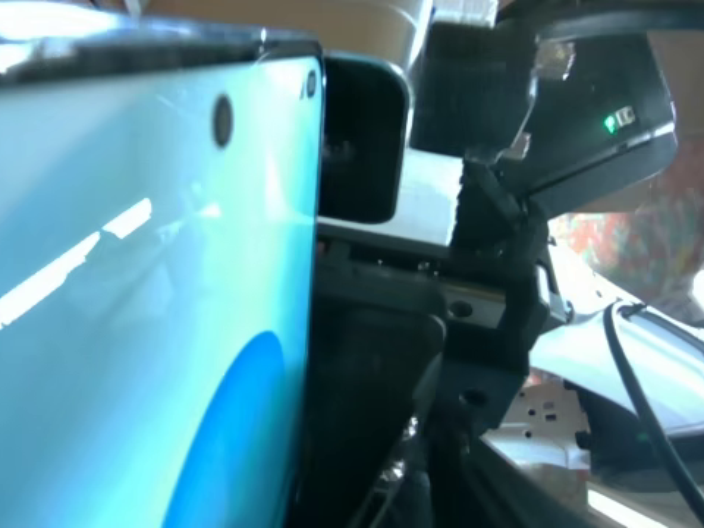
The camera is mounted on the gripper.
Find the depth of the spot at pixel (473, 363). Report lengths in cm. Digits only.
13.2
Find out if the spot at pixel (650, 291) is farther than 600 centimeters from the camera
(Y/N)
N
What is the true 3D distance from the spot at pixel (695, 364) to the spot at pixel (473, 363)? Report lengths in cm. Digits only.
23.1
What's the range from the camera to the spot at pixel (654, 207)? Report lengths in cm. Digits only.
247.4
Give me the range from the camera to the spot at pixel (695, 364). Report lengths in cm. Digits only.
28.9
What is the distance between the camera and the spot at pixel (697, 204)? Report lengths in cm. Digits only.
243.4
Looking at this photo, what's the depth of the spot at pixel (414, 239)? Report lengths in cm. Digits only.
11.6
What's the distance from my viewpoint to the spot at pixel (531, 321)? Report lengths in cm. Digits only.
12.2
